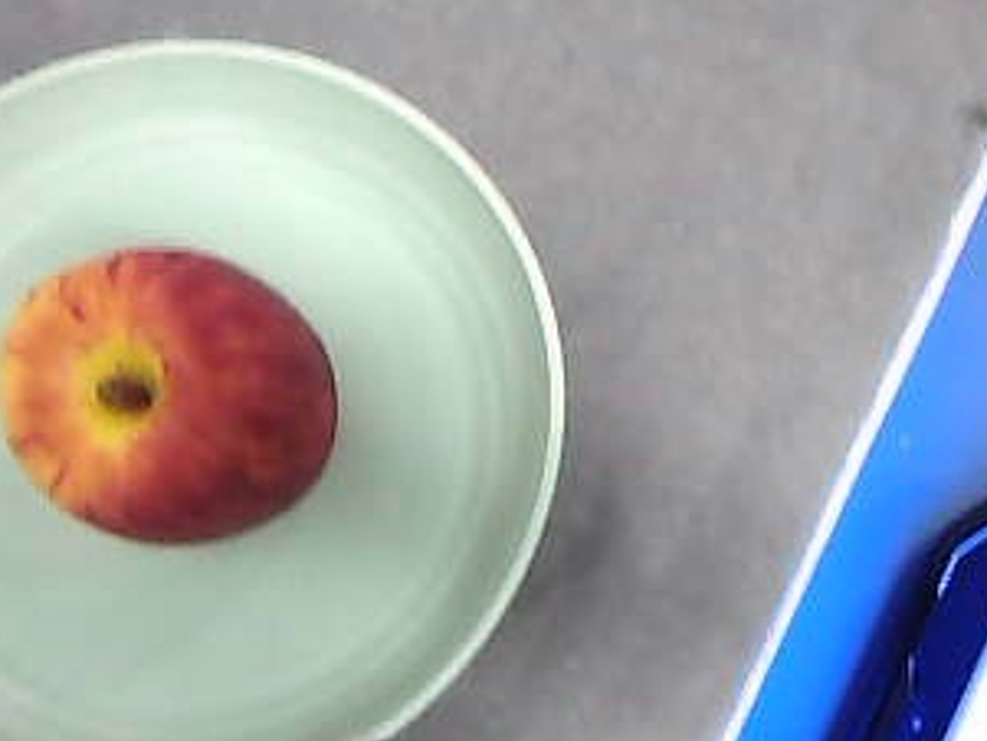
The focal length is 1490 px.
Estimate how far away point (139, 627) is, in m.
0.38
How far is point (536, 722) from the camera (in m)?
0.37
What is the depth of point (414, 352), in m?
0.39
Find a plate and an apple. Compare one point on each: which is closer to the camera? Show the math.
Plate: pixel (8, 647), depth: about 37.8 cm
Apple: pixel (168, 398), depth: about 32.9 cm
Comparison: 32.9 < 37.8
Answer: apple
